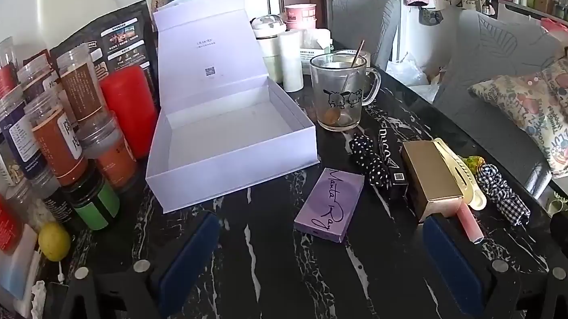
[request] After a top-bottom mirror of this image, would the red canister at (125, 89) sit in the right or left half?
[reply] Left.
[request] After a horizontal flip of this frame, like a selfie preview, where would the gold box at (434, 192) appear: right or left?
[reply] Left.
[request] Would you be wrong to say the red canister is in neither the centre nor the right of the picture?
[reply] No.
